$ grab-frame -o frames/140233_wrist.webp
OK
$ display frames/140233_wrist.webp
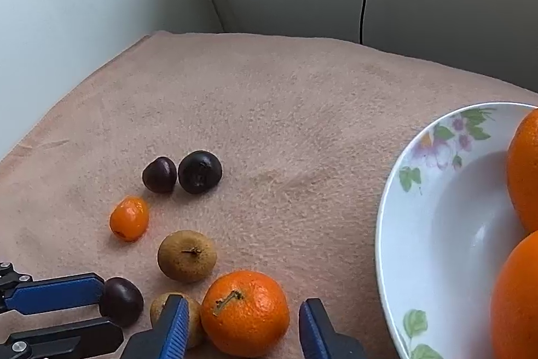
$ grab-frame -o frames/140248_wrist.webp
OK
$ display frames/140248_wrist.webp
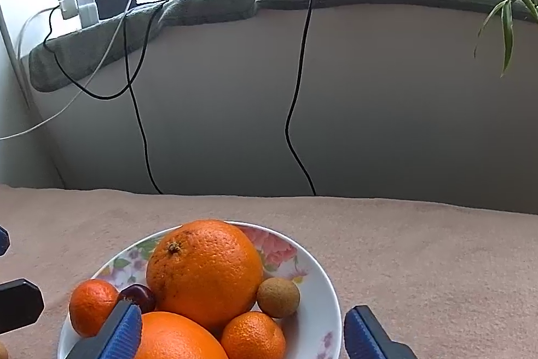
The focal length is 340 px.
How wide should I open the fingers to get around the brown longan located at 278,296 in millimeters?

About 26 mm

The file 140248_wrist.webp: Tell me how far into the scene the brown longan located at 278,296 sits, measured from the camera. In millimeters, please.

About 187 mm

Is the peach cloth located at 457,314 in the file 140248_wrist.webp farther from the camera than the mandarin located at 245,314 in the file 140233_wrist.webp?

Yes

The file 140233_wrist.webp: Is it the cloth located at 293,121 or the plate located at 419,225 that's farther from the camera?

The cloth

